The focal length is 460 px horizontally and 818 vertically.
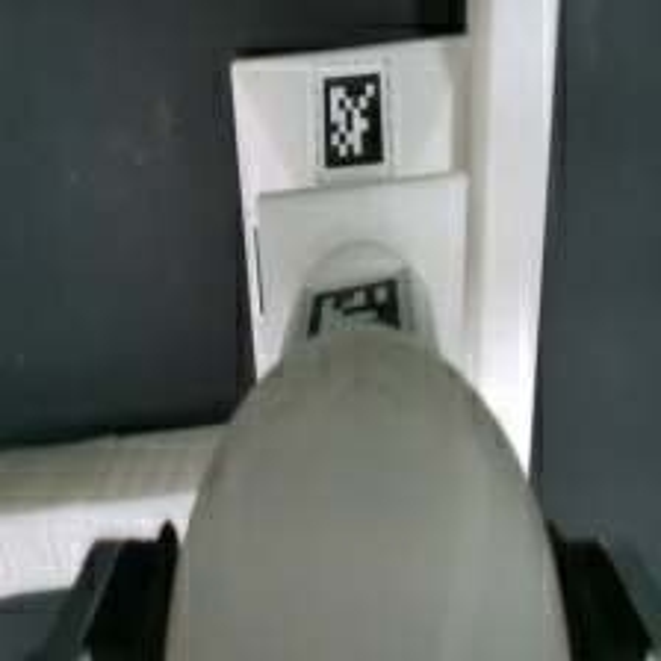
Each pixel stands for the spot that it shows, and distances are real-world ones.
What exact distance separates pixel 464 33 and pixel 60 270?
0.170m

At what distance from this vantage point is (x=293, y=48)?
17.6 cm

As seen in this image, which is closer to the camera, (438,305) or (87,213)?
(438,305)

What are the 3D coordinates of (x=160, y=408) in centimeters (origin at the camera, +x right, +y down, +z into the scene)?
(-7.7, 2.1, 20.7)

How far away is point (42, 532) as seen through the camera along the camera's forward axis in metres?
0.186

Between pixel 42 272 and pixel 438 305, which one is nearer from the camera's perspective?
pixel 438 305

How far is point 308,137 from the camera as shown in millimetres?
167

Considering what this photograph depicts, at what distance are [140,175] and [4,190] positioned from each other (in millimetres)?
55

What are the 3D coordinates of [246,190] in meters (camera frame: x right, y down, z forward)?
(-0.034, -0.029, 0.176)

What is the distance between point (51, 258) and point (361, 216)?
0.140 metres

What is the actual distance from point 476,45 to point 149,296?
0.459 feet

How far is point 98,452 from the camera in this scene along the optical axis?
0.660ft

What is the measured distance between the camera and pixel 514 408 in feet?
0.580

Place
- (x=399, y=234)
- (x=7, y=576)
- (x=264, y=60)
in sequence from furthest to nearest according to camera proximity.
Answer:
(x=7, y=576)
(x=264, y=60)
(x=399, y=234)

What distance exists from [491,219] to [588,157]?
0.056 metres

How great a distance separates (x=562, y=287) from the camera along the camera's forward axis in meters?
0.198

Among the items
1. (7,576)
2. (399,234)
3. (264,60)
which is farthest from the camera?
(7,576)

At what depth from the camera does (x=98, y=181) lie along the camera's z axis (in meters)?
0.186

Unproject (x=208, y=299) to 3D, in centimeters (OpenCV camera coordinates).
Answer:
(-5.4, -0.6, 19.6)

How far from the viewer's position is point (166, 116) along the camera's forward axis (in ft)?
0.593

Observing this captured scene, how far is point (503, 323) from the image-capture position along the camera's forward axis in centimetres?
16.9

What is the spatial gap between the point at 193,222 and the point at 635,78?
6.97 inches
